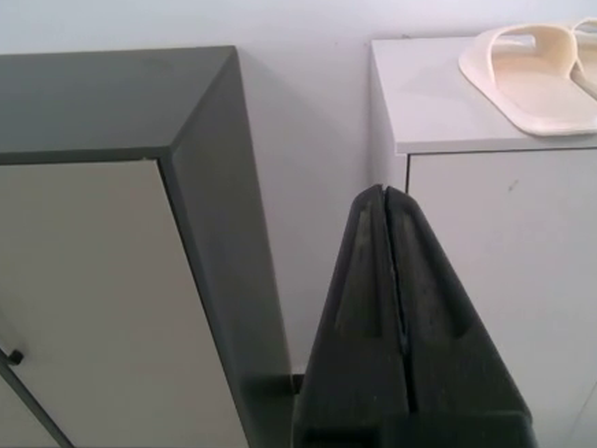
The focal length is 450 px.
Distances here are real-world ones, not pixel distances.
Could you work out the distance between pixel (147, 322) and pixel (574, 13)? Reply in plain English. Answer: The distance is about 699 mm.
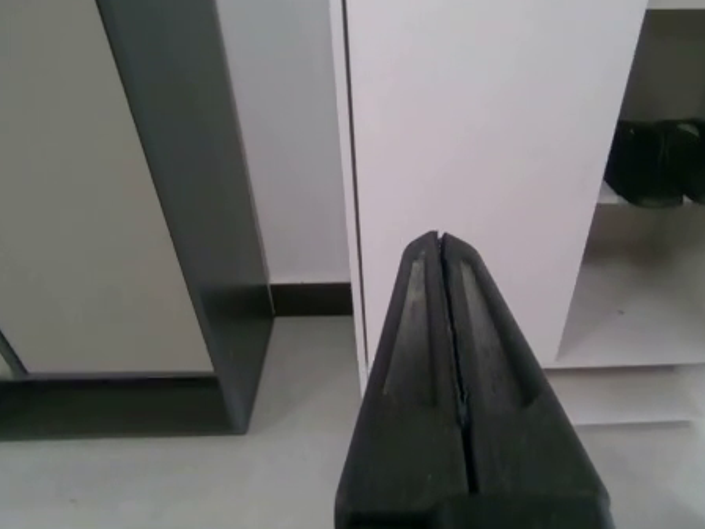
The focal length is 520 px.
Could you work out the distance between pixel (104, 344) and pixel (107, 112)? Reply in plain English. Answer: The distance is about 334 mm.
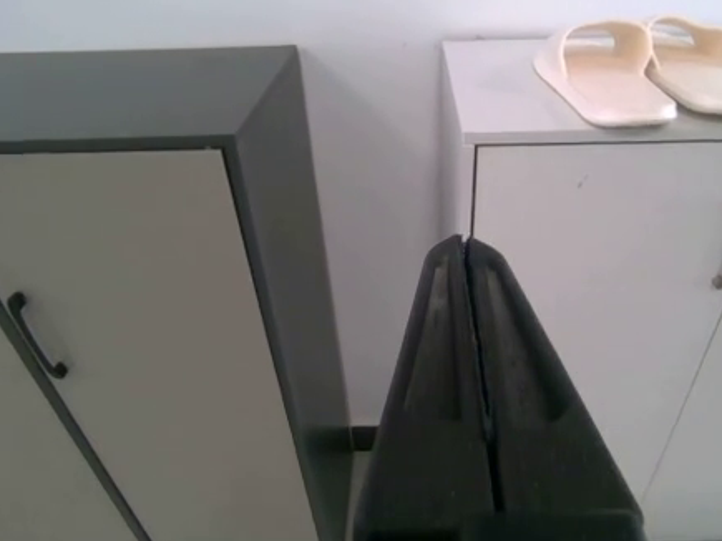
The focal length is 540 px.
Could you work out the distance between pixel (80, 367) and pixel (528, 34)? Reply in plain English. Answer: The distance is about 684 mm.
